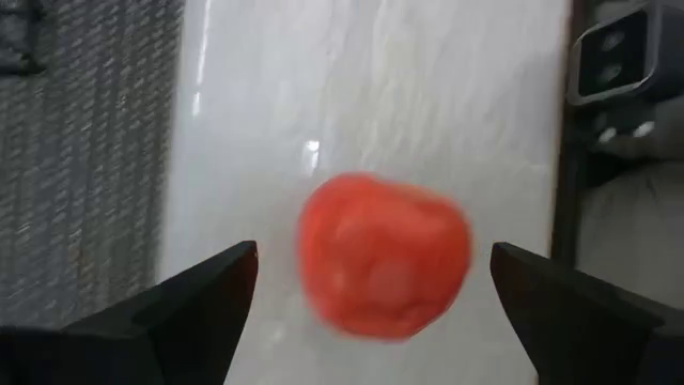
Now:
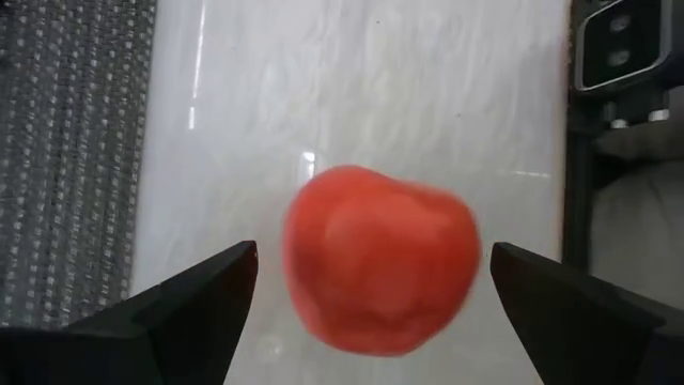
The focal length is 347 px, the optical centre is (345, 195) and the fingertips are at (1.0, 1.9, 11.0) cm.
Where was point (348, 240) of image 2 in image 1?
[353, 242]
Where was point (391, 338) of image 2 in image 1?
[393, 325]
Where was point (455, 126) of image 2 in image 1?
[456, 132]
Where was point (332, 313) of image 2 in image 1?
[340, 304]
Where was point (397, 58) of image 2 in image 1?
[401, 68]
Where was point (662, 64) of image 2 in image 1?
[646, 83]
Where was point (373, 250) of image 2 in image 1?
[377, 251]
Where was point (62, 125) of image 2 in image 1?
[99, 126]
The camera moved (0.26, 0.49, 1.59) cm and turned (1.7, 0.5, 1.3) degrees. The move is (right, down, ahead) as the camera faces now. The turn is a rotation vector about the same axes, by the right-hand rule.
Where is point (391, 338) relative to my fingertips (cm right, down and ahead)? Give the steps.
In image 1: (393, 325)
Lens distortion: small
Without the rotation = (393, 325) rotated by (-1.7, -0.5, -1.3) degrees = (394, 336)
Disparity in x = 394 - 391 = 3 px, too small to triangulate
Depth ≈ 11.3 cm
Right of the camera = (x - centre x) × depth / focal length = (391 - 345) × 11.3 / 347 = 1.5 cm
Down from the camera = (y - centre y) × depth / focal length = (338 - 195) × 11.3 / 347 = 4.7 cm
From the fingertips = (right, down, depth) - fingertips = (1.5, 4.7, 11.3) - (1.0, 1.9, 11.0) = (0.5, 2.8, 0.3) cm
If I closed now, would that point be between the fingertips? no
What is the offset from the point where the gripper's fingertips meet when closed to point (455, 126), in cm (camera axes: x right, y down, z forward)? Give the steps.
In image 1: (456, 132)
Lens distortion: small
Without the rotation = (456, 132) rotated by (-1.7, -0.5, -1.3) degrees = (451, 140)
Disparity in y = 140 - 126 = 14 px
Pixels from centre = 140 - 195 = -55 px
Depth = (focal length × move down - pixels from centre × move ahead) / disparity = (347 × 0.49 - (-55) × 1.59) / 14 = (170.03 - (-87.45)) / 14 = 257.48 / 14 = 18.4 cm
Right of the camera = (x - centre x) × depth / focal length = (455 - 345) × 18.4 / 347 = 5.8 cm
Down from the camera = (y - centre y) × depth / focal length = (126 - 195) × 18.4 / 347 = -3.7 cm
From the fingertips = (right, down, depth) - fingertips = (5.8, -3.7, 18.4) - (1.0, 1.9, 11.0) = (4.8, -5.6, 7.4) cm
If I closed now, would that point be between the fingertips? no
